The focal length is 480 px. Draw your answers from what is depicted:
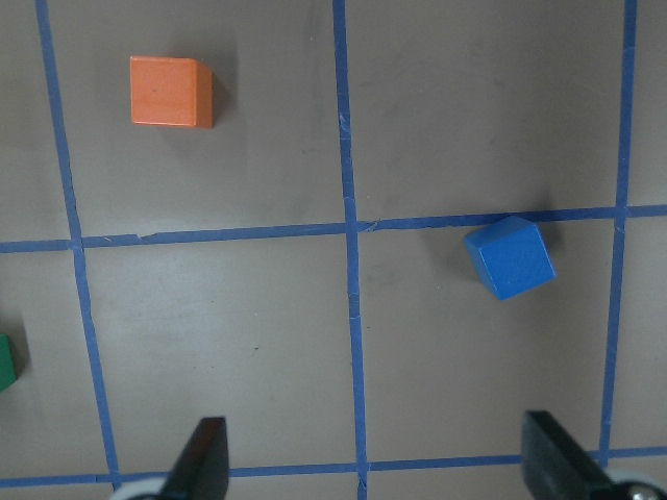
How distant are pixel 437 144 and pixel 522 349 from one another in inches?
8.11

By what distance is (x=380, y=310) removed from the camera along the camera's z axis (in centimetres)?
44.4

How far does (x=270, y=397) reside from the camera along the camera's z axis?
0.462 metres

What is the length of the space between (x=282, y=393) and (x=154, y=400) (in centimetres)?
12.3

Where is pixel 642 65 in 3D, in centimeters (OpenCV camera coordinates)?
(25.5, -15.4, 40.0)

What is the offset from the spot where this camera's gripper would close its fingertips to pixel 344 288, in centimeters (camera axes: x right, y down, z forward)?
(-0.4, -2.3, 28.0)

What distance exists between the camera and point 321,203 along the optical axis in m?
0.425

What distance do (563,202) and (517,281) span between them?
0.095m

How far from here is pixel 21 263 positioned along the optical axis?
1.435 ft

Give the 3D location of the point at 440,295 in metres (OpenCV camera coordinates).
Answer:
(0.095, 0.041, 0.441)

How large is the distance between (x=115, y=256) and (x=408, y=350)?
28.0 centimetres

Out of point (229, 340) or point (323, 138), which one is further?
point (229, 340)

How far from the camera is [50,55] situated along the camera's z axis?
1.318 feet

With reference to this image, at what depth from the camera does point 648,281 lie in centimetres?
43.7

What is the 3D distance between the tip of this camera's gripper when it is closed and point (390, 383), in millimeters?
309

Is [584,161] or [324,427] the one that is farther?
[324,427]

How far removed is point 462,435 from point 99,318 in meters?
0.361

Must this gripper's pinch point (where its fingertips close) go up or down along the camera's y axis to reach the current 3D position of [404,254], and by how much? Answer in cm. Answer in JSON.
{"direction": "up", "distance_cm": 5.3}

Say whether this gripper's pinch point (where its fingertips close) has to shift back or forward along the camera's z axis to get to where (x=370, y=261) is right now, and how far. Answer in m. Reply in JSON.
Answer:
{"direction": "forward", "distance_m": 0.275}

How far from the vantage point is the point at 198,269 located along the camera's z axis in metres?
0.437

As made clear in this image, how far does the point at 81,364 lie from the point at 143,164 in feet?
0.656

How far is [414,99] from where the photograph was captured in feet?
1.335

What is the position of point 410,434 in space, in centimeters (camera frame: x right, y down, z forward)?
(7.2, 17.9, 46.9)

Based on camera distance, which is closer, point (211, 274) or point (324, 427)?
point (211, 274)

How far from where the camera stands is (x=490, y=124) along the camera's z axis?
1.347 ft
